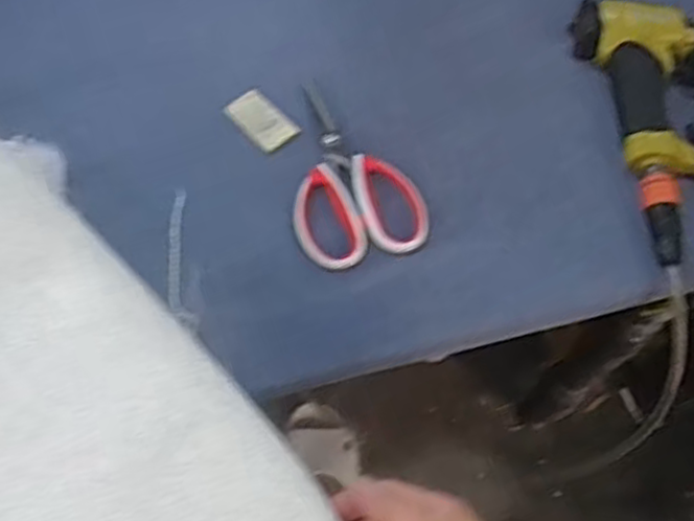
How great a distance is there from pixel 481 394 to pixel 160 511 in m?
1.04

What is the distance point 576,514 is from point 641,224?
33.09 inches

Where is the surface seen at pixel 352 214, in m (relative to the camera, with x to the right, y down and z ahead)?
(0.005, -0.037, 0.614)

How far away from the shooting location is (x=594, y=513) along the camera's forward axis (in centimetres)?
131.7

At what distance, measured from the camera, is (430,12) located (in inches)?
29.29

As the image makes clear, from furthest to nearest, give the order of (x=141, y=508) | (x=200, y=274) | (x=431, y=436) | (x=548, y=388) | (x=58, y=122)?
(x=431, y=436), (x=548, y=388), (x=58, y=122), (x=200, y=274), (x=141, y=508)

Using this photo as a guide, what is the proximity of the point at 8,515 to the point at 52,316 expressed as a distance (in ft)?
0.38

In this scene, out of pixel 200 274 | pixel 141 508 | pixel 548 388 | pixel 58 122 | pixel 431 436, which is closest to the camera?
pixel 141 508

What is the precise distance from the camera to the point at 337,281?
1.962 ft

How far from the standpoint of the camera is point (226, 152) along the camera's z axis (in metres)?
0.65

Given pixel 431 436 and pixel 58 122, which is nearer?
pixel 58 122

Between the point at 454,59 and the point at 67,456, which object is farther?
the point at 454,59

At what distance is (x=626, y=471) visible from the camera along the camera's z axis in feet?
4.42

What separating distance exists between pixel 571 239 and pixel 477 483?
79.5 cm

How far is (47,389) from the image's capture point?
442 mm

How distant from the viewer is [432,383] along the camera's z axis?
1373mm

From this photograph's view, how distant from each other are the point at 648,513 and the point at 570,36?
93.3cm

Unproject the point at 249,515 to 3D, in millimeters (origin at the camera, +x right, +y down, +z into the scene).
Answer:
(-53, 139, 417)

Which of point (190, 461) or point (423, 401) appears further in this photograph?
point (423, 401)

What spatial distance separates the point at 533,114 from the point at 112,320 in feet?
1.39

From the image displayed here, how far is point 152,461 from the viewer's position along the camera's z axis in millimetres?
429

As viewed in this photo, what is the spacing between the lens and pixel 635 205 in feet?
2.08

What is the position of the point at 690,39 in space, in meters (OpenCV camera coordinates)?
(0.316, -0.203, 0.706)
